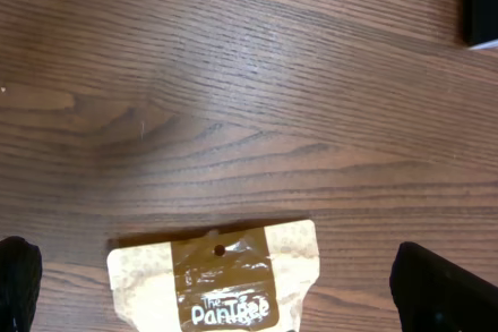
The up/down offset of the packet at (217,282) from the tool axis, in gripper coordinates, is 15cm down.
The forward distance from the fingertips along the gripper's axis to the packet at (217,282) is 12cm.
